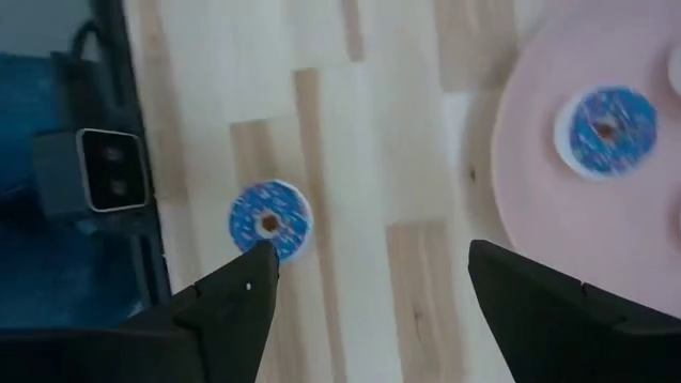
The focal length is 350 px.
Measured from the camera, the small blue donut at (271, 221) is 198 mm away.
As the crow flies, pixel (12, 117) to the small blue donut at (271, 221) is 176 mm.
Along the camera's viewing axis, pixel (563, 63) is 189 mm out.
